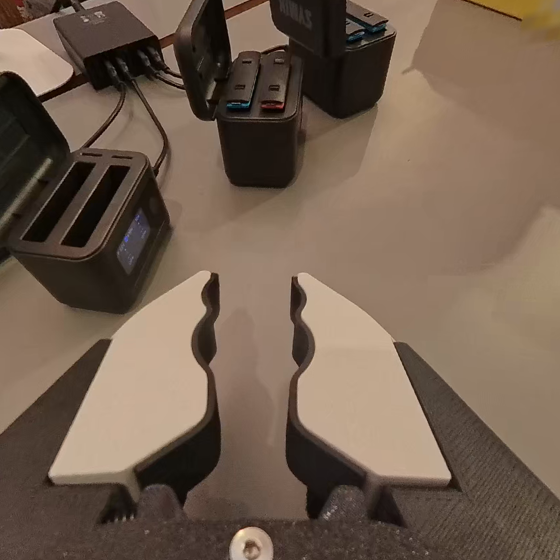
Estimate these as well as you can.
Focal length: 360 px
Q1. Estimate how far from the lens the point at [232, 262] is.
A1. I'd say 0.212 meters.

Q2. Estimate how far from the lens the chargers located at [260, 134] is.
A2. I'd say 0.215 meters.

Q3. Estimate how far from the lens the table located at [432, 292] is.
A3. I'd say 0.199 meters.

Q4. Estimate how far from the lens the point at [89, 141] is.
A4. I'd say 0.258 meters.

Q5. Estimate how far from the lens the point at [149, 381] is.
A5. I'd say 0.077 meters.

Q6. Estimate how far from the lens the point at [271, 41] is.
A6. I'd say 0.372 meters.

